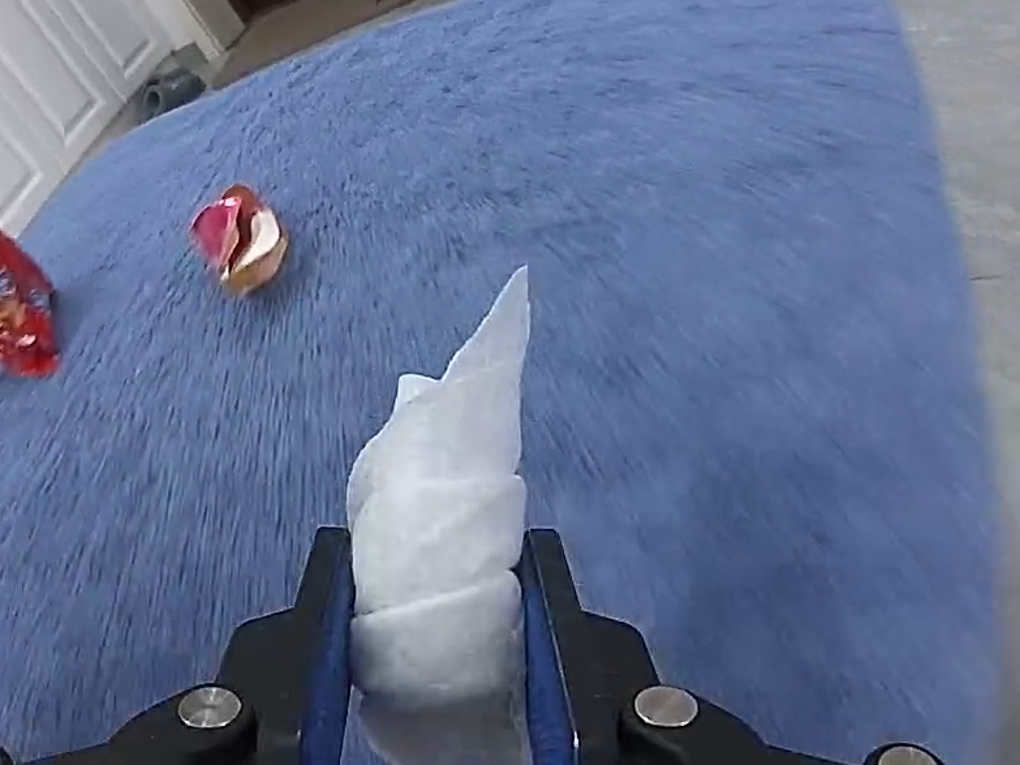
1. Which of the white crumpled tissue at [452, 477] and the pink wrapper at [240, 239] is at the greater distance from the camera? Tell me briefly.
The pink wrapper is more distant.
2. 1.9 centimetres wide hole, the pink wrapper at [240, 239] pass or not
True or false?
False
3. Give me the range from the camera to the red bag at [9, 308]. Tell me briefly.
About 38 centimetres from the camera.
